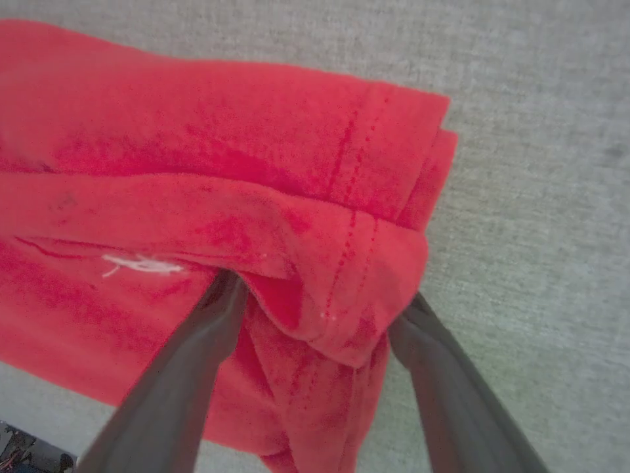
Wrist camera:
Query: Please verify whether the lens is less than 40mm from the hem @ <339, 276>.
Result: no
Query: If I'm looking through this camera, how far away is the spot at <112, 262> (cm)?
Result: 10.6cm
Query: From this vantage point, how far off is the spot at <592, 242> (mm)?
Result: 85mm
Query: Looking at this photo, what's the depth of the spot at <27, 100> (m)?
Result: 0.095m
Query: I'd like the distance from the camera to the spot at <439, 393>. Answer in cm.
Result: 6.7cm
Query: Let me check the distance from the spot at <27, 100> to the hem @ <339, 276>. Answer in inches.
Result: 4.4in
